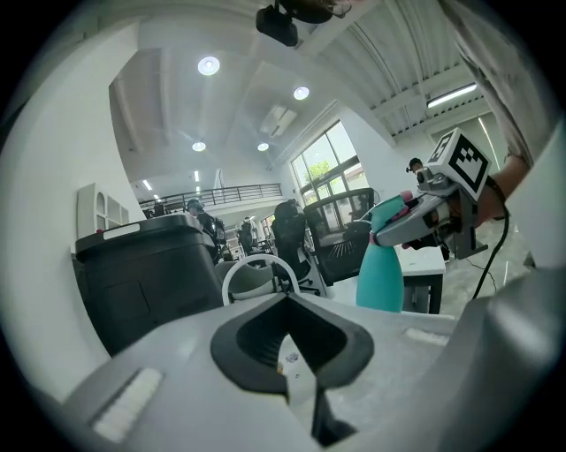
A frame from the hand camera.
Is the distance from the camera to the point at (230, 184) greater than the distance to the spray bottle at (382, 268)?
Yes
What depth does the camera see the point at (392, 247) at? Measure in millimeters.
157 mm
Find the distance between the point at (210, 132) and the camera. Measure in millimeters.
4595 mm
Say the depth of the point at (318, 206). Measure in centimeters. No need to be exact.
80 cm
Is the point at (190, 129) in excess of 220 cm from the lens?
Yes
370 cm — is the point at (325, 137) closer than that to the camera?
No
